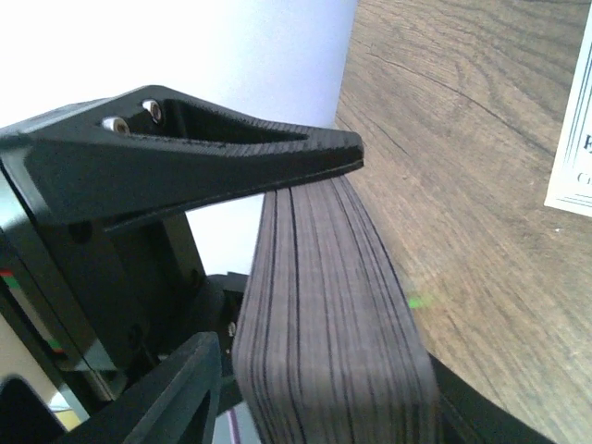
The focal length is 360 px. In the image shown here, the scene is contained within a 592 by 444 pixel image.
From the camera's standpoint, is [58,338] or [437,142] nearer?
[58,338]

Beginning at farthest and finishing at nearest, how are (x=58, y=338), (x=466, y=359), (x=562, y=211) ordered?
(x=466, y=359) → (x=562, y=211) → (x=58, y=338)

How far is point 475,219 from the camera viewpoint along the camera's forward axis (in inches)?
9.30

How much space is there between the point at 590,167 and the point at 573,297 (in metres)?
0.067

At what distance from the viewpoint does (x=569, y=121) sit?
15.3 cm

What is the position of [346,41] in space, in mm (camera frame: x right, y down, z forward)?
(71, -246, 487)

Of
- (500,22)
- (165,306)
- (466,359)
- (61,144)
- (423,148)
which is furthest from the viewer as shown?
(423,148)

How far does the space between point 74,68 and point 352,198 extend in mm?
490

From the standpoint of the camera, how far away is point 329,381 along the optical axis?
0.212 feet

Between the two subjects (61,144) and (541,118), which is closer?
(61,144)

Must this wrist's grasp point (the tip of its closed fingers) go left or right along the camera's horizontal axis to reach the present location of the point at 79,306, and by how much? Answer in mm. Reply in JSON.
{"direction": "left", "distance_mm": 56}

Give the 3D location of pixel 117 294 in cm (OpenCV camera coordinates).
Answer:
(-5.0, 2.1, 10.2)

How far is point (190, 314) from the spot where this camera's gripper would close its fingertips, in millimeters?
61

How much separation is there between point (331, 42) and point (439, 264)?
0.352 m

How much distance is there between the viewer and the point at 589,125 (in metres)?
0.145

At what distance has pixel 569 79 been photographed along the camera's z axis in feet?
0.567

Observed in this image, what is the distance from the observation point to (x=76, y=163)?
74 mm

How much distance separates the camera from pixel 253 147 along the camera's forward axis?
8.8 centimetres

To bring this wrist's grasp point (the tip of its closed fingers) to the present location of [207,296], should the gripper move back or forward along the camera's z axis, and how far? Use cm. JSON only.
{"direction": "forward", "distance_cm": 5.5}

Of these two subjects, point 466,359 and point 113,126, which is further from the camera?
point 466,359

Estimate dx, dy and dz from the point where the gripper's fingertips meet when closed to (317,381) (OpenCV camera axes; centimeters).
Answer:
(0.3, -0.6, -3.0)

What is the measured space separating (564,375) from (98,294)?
213mm

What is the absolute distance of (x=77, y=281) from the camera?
8.9cm

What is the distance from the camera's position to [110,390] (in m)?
0.108

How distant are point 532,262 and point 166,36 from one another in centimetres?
45.4

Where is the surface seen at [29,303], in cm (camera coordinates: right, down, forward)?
(-6.9, 2.1, 9.3)
